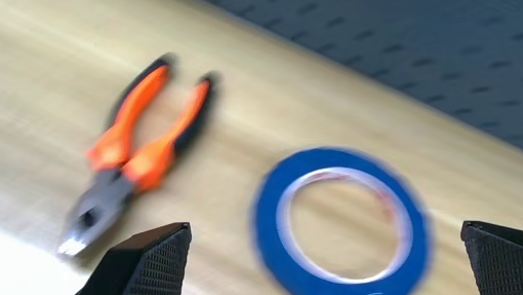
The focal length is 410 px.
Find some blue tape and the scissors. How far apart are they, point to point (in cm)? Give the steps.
Blue tape: at (326, 292), depth ~ 23.4 cm
Scissors: at (125, 174), depth ~ 23.4 cm
Difference in the image plane ~ 13.5 cm
Depth difference = 23.4 - 23.4 = 0.0 cm
Distance = sqrt(difference in the image plane**2 + depth difference**2) = sqrt(13.5**2 + 0.0**2) = 13.5 cm
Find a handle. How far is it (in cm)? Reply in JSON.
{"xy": [110, 153], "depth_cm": 23.5}
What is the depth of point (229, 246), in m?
0.237
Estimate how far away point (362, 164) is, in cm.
28.6
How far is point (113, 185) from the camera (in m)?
0.229
